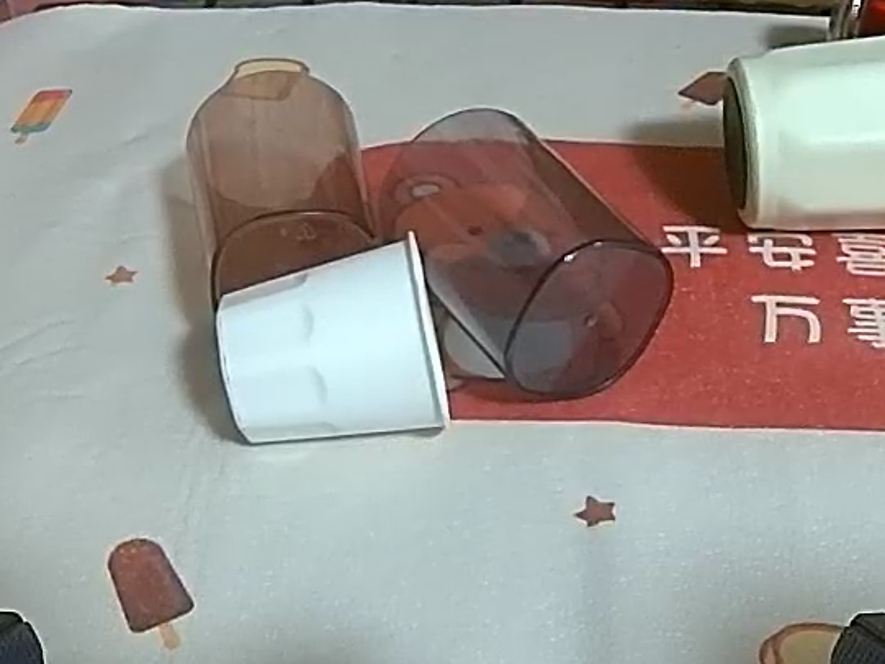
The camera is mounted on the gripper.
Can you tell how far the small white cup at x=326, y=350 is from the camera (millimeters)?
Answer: about 372 millimeters
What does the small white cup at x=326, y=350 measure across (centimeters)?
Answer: about 6.9 centimeters
